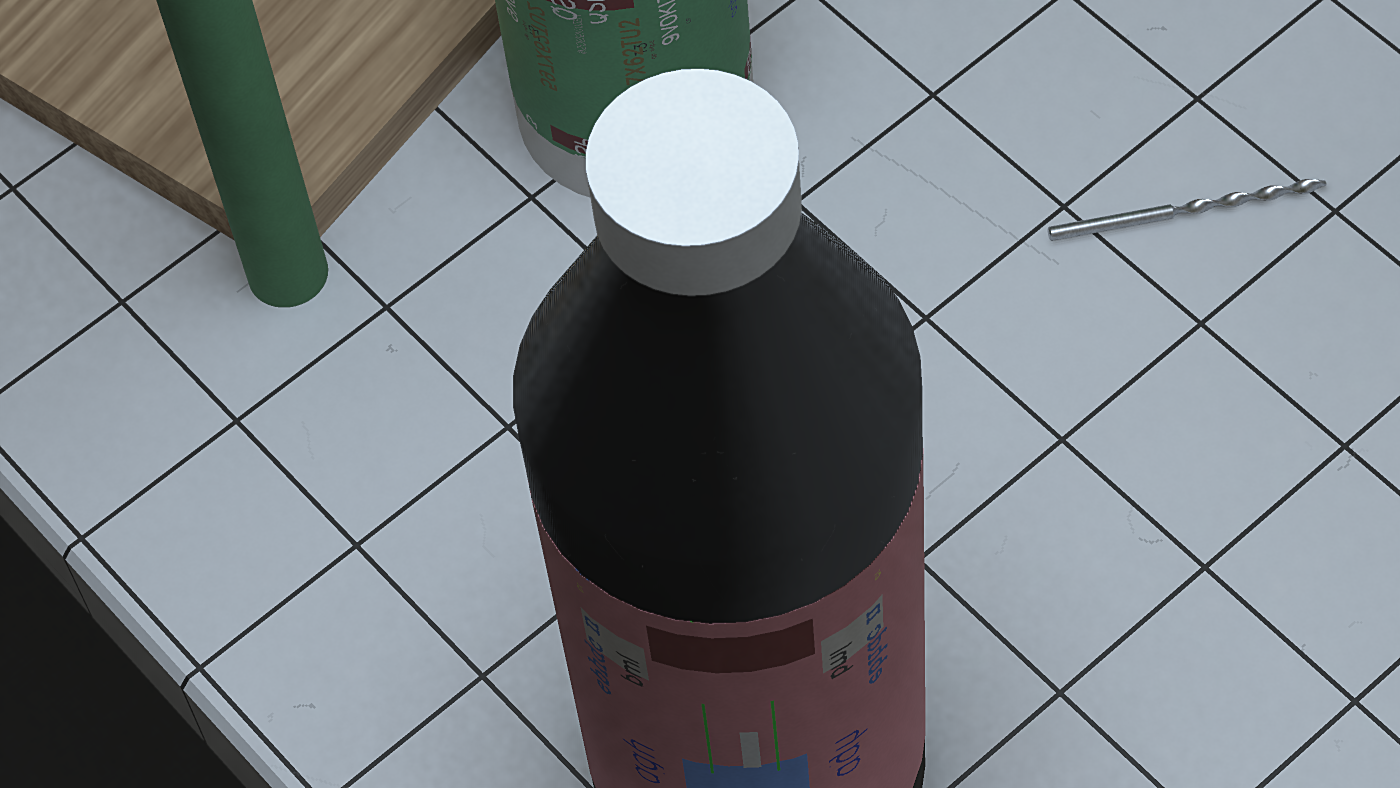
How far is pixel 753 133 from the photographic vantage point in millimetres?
479

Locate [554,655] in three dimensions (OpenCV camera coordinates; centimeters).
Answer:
(-2.9, 5.1, 66.8)

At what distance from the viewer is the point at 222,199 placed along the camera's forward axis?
26.96 inches

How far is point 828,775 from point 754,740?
26 mm

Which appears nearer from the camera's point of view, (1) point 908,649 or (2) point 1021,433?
(1) point 908,649

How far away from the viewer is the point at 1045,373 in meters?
0.694

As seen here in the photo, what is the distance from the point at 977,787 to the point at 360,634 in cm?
12.6

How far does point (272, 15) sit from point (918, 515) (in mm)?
247

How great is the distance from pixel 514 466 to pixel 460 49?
0.326 feet

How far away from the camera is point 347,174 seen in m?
0.718

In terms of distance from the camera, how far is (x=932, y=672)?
0.661 m

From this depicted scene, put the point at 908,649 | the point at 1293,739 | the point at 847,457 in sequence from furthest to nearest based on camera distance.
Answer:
the point at 1293,739, the point at 908,649, the point at 847,457

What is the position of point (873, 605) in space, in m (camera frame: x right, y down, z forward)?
(0.028, 0.034, 0.549)

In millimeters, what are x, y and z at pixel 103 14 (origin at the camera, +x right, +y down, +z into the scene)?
(-130, -83, 740)

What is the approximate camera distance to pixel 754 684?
1.810 feet

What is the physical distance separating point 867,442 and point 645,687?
70mm

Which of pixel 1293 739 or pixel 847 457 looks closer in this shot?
pixel 847 457

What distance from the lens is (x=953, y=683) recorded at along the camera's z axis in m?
0.660

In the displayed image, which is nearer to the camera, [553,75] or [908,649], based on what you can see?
[908,649]

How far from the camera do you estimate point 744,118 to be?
481 millimetres

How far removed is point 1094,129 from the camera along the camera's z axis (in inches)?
28.48

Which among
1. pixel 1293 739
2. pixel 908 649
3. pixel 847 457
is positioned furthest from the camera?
pixel 1293 739

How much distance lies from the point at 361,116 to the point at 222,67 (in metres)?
0.084
